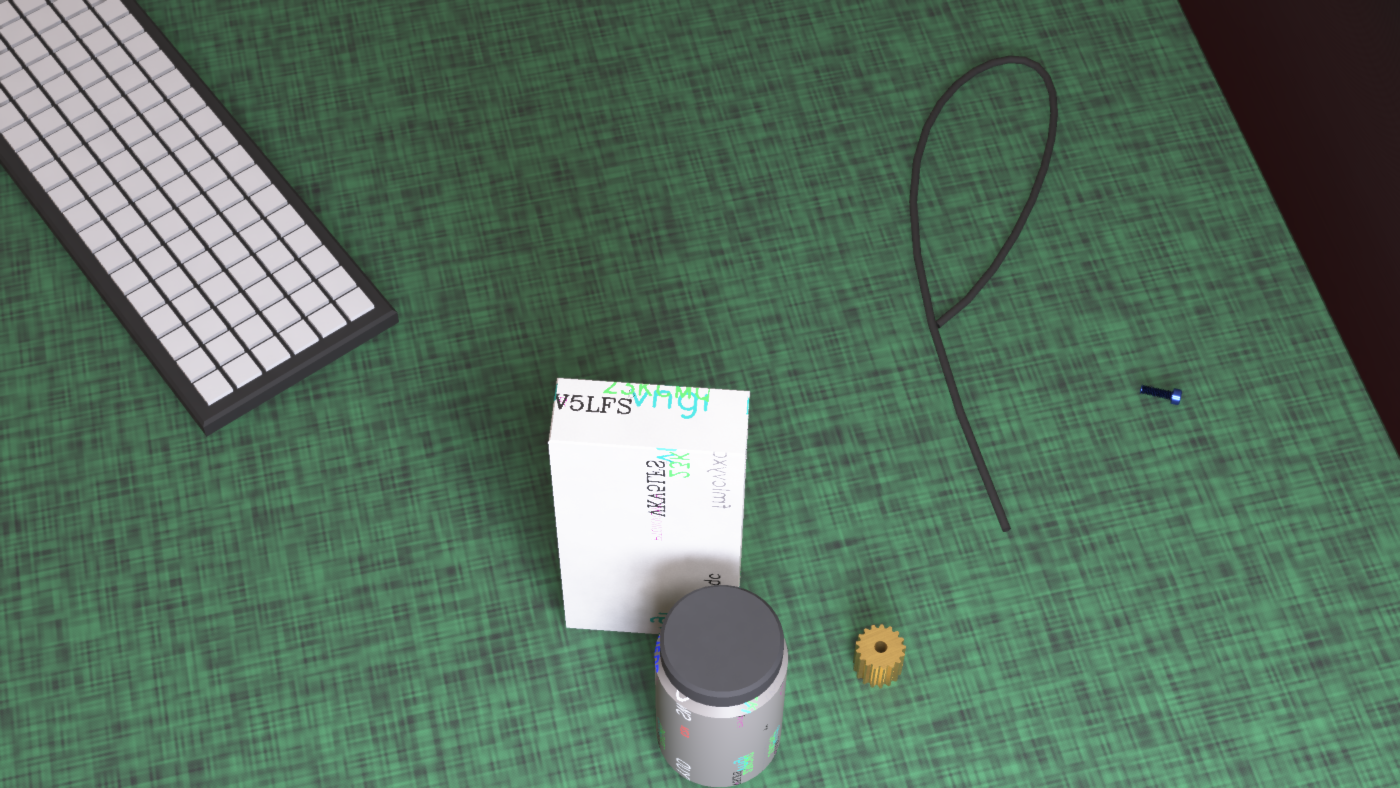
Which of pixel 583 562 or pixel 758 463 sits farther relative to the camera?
pixel 758 463

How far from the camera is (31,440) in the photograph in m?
1.25

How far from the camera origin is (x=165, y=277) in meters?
1.29

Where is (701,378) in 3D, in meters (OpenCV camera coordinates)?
(0.001, -0.009, 1.274)

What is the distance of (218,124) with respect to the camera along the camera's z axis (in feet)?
4.43

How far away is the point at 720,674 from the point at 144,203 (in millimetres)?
499

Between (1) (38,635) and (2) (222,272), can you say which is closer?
(1) (38,635)

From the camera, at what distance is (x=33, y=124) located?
4.435ft

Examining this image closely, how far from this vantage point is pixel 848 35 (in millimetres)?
1415

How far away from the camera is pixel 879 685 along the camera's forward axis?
116.8 cm

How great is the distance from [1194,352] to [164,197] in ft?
2.02

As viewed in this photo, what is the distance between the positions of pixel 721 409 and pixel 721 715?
0.15 metres

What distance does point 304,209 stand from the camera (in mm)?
1320

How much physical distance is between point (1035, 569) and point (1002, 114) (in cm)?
32.2

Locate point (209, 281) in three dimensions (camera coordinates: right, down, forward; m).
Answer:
(-0.286, -0.066, 1.287)

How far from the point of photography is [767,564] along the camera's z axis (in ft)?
3.97

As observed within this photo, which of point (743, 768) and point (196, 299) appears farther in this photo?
point (196, 299)

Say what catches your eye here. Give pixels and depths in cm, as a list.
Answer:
- jar (720, 685): 104.7 cm
- bolt (1163, 393): 126.3 cm
